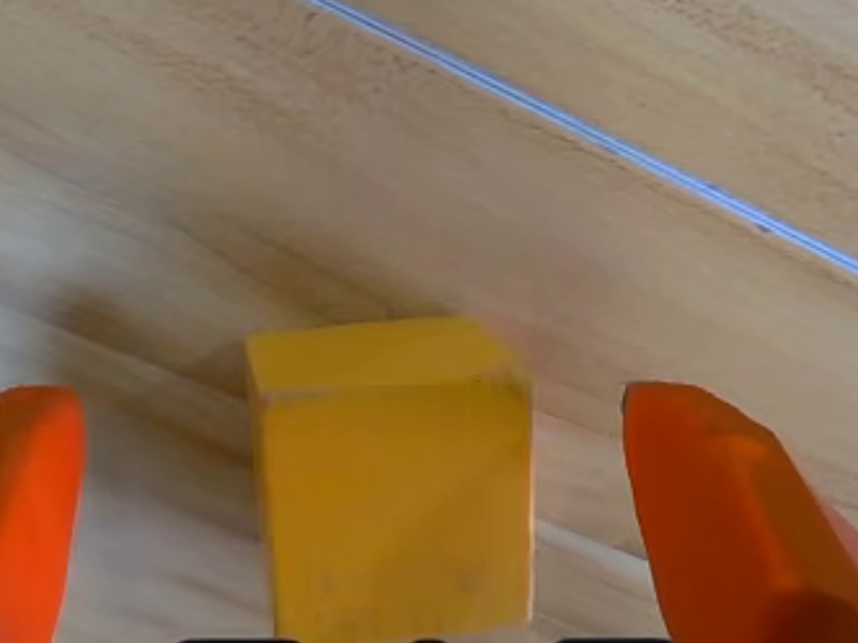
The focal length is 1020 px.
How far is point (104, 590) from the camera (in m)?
0.18
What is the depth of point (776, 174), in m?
0.18
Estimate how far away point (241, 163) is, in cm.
16.7
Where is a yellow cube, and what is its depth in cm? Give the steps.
Pixel: (394, 427)
Edge pixels: (258, 491), (531, 471)
Span in pixels = √((531 − 258)² + (491 − 471)²) = 274 px
True span ≈ 3.9 cm
Distance from the camera = focal length × true span / span in pixels = 1020 × 3.9 / 274 = 14.5 cm
